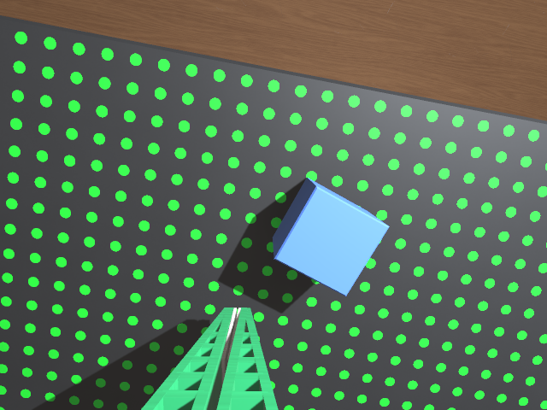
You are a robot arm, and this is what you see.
Straight-line distance, pixel (397, 363) to the block at (326, 237), in cm? Roughly is fine.
=> Measured point to point, pixel (397, 363) and the block at (326, 237) are 11 cm apart.
Straight-line distance, pixel (380, 9) to pixel (431, 142), in cm? Roughly is fine.
=> Measured point to point, pixel (380, 9) and pixel (431, 142) are 94 cm apart.
Straight-line distance, pixel (99, 12) to pixel (54, 395), in cm? Roughly is fine.
=> Measured point to point, pixel (99, 12) and pixel (54, 395) are 101 cm apart.
Straight-line distance, pixel (93, 82) to pixel (373, 105), in cm? Roughly is fine.
=> Measured point to point, pixel (93, 82) and pixel (373, 105) are 14 cm apart.
